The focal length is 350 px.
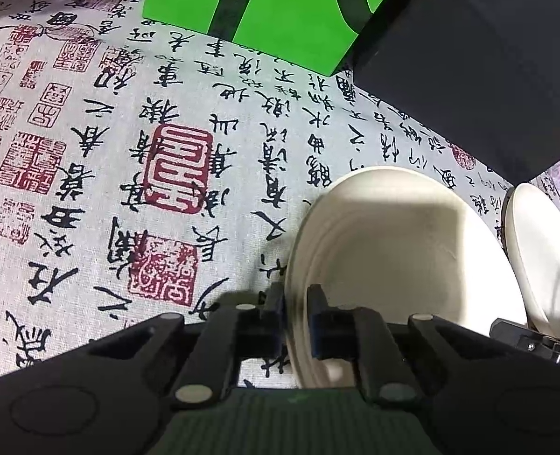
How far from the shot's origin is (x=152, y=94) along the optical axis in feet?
0.653

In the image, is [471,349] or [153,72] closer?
[471,349]

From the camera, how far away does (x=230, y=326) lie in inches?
3.55

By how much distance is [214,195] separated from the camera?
0.190m

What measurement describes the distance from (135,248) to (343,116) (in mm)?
184

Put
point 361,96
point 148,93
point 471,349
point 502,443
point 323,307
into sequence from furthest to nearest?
point 361,96, point 148,93, point 323,307, point 471,349, point 502,443

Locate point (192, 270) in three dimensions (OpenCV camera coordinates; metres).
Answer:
(-0.043, 0.021, 0.167)

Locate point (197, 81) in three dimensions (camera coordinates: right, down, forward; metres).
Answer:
(-0.057, -0.097, 0.215)

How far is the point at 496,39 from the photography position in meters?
0.223

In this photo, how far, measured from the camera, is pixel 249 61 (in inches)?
9.94

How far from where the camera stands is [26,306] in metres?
0.124

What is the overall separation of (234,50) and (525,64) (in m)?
0.260

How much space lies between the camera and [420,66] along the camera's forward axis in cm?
26.7

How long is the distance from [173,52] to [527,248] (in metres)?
0.394

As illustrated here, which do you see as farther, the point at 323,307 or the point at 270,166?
the point at 270,166

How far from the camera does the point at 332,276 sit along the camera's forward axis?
19.5 centimetres

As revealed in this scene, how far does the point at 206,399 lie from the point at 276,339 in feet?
0.149

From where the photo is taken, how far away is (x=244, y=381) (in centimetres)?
15.2

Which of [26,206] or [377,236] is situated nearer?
[26,206]

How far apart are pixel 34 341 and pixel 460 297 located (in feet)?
0.864

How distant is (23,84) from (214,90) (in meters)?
0.133

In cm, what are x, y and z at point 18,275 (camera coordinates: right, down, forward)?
(-12.2, 2.4, 12.7)

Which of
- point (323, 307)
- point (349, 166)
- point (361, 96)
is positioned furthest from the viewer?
point (361, 96)
